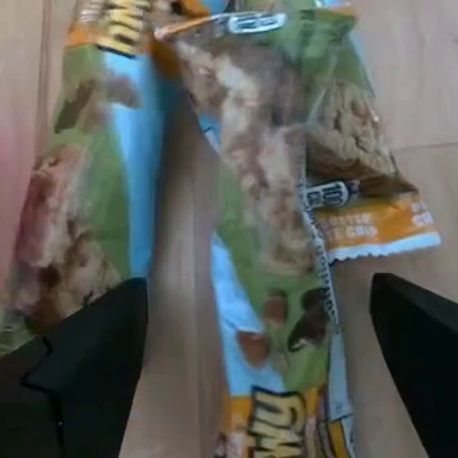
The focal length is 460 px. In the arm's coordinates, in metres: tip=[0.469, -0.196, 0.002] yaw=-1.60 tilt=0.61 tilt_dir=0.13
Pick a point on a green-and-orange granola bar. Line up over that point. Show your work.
Green-and-orange granola bar: pixel (273, 257)
Where the gripper would land: (255, 290)
Offset right in the image ≈ 0.005 m
Offset up in the image ≈ 0.006 m
Image right, in the arm's axes = (cos(yaw), sin(yaw)) = (cos(-1.60), sin(-1.60)) = (-0.029, -1.000)
Image up, in the arm's axes = (-sin(yaw), cos(yaw)) = (1.000, -0.029)
Move = offset right × image right + offset up × image up = 0.005 × (-0.029, -1.000) + 0.006 × (1.000, -0.029) = (0.006, -0.005) m
Goal = tip + move = (0.469, -0.196) + (0.006, -0.005) = (0.475, -0.201) m
Length of the move = √(0.006² + (-0.005)²) = 0.008 m
Lined up already (within 0.02 m)? 0.008 < 0.02, so yes
